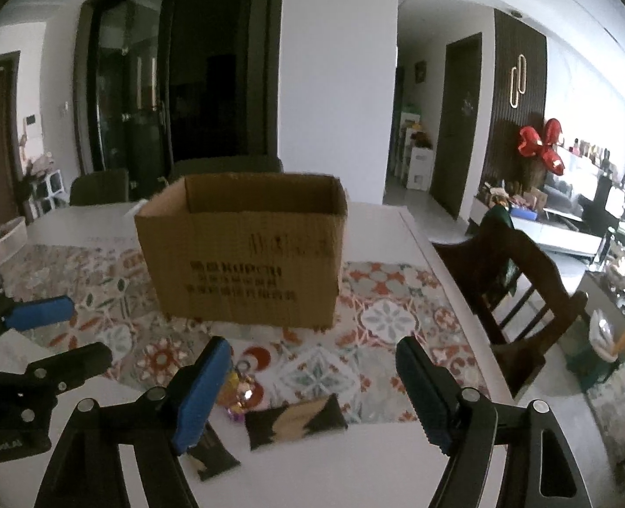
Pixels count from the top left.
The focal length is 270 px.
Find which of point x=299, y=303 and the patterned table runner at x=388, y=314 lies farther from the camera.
the patterned table runner at x=388, y=314

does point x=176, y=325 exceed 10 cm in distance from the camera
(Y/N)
Y

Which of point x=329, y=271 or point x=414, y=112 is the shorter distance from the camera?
point x=329, y=271

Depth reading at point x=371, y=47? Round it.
106 cm

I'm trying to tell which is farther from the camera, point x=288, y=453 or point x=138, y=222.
point x=138, y=222

